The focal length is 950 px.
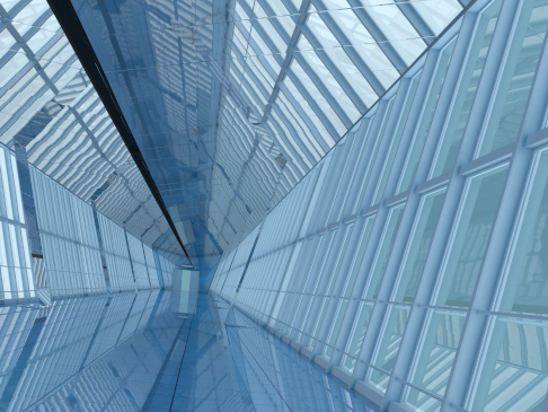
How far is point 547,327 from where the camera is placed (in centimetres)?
2554

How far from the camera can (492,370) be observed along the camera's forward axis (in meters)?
23.1

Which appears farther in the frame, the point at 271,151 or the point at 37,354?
the point at 271,151

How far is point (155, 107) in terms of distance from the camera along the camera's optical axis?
16.0 meters

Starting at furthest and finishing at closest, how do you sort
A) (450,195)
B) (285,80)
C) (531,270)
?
(531,270) → (285,80) → (450,195)

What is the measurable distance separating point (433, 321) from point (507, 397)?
4180 mm

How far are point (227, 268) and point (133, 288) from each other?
6.10m

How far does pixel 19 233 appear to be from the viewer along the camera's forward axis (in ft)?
84.1

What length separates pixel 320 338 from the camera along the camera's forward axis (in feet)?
51.0

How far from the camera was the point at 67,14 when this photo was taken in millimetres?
10434

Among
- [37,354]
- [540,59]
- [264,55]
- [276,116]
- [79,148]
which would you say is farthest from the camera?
[79,148]

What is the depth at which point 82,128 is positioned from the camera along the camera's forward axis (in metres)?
19.4

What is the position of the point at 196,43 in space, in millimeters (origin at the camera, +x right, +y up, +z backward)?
(-957, 2003, -11904)

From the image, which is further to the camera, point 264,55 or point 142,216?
point 142,216

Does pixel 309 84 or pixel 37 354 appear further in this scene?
pixel 309 84

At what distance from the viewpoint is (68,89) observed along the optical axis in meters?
14.9

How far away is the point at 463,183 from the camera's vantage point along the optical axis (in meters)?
9.74

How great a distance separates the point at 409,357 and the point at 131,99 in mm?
7131

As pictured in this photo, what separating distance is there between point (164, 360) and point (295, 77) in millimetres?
4733

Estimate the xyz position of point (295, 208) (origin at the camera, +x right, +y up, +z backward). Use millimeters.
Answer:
(562, 4, -26213)

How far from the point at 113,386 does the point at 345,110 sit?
10523mm

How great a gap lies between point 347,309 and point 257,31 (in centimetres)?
406

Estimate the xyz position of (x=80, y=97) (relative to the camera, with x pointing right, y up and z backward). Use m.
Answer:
(-3.12, 1.70, -15.37)
